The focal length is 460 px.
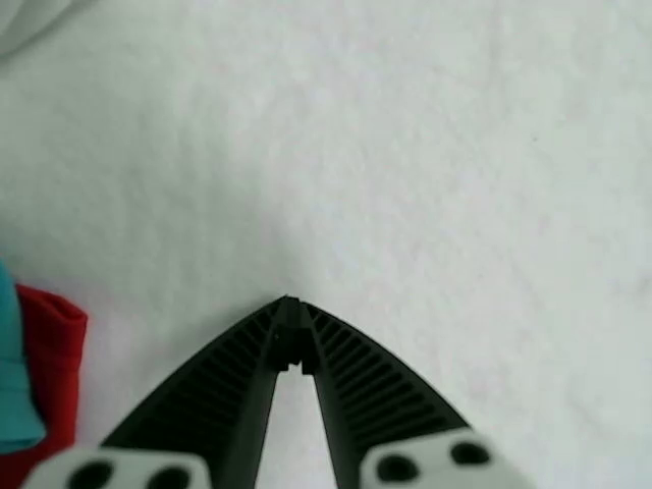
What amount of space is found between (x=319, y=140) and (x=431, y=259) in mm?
53

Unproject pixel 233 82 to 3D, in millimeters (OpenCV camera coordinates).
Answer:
(-28, -50, 141)

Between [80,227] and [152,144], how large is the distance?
0.119ft

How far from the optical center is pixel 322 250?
0.491ft

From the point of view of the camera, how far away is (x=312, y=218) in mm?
148

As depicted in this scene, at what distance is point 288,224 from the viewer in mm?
148

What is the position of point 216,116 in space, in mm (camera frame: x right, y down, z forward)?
(-33, -39, 141)

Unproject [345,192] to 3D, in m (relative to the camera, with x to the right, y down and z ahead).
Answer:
(0.006, -0.017, 0.146)

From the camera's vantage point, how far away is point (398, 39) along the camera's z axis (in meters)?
0.138

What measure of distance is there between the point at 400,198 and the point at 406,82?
0.116 feet

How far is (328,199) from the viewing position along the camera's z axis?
0.147 metres

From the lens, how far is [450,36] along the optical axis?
0.138 m

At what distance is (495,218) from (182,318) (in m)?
0.107

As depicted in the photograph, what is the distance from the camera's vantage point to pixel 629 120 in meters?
0.143

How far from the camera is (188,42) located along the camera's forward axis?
138 millimetres

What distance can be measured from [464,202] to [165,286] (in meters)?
0.101

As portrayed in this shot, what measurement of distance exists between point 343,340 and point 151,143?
0.280 ft

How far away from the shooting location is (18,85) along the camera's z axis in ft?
0.447
